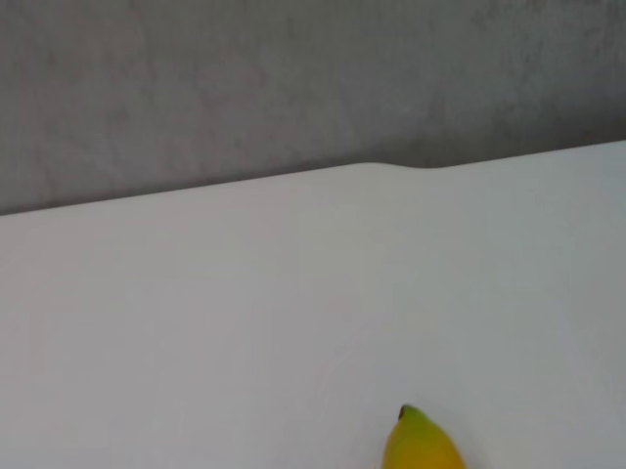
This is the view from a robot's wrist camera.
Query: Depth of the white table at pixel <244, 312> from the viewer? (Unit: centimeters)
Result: Its depth is about 36 cm.
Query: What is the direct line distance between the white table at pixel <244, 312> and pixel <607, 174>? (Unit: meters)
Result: Roughly 0.27 m.
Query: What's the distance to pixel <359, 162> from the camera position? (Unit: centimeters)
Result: Its depth is about 47 cm.
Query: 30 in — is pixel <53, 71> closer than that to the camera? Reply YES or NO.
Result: YES
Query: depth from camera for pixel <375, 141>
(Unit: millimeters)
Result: Close to 457 mm.
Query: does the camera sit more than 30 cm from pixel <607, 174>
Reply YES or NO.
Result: YES
